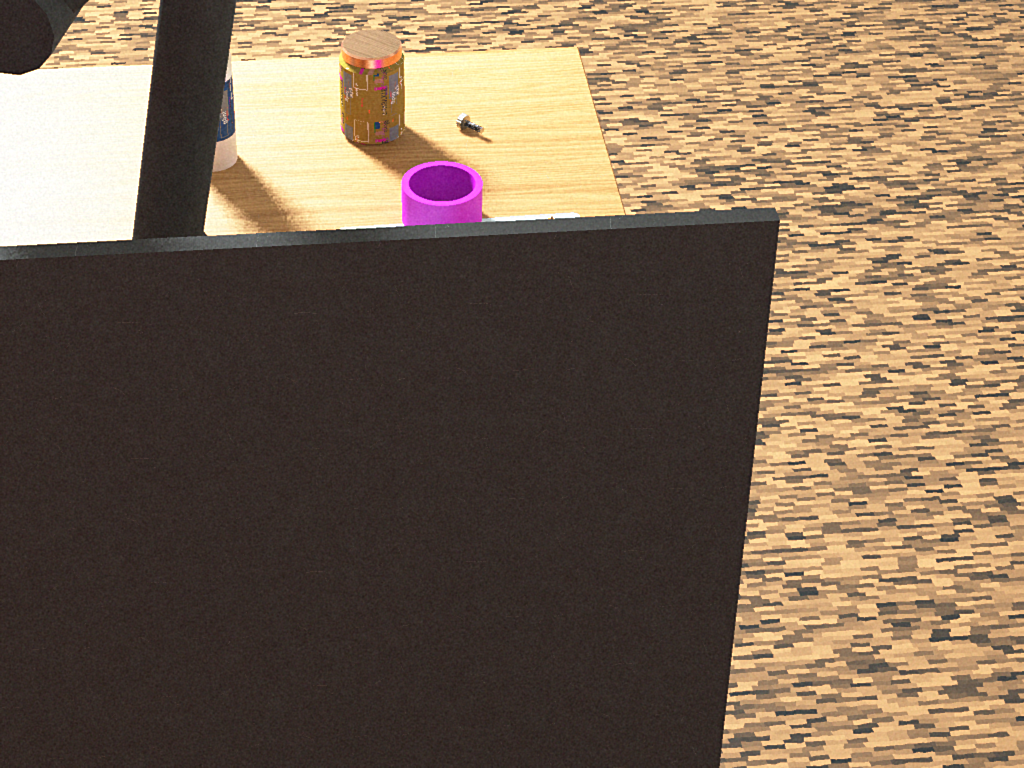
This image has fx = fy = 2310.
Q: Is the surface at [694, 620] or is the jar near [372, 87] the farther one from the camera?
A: the jar near [372, 87]
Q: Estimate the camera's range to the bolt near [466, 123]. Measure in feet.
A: 9.1 feet
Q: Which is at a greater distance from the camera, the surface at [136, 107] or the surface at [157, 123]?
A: the surface at [136, 107]
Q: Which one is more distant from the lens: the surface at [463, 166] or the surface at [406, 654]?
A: the surface at [463, 166]
